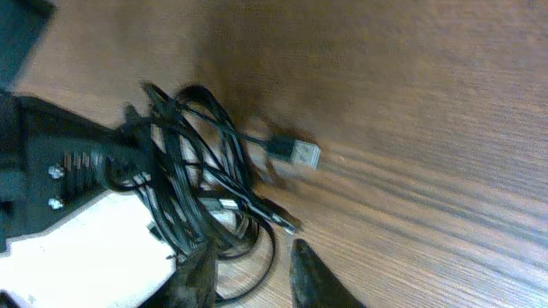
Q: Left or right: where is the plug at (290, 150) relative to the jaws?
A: Right.
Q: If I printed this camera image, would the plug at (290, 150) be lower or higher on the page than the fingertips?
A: Higher.
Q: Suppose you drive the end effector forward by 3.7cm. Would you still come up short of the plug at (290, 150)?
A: Yes.
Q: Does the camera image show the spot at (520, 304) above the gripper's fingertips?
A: No.
